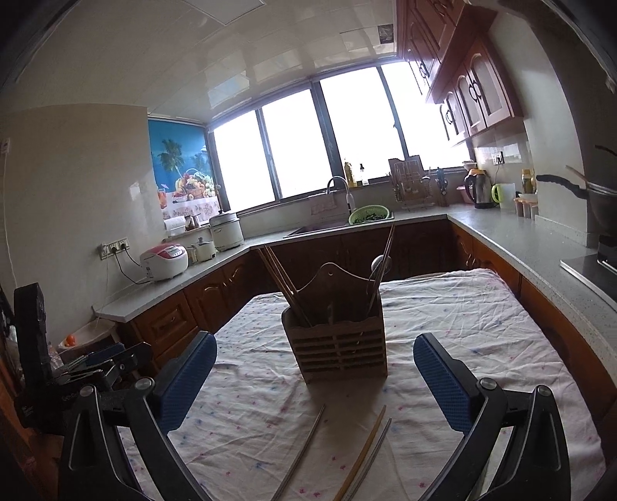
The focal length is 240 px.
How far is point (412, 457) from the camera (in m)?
0.192
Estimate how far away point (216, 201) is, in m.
2.489
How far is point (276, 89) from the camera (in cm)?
197.7
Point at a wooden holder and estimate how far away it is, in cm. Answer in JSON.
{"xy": [346, 347], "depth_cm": 34.2}
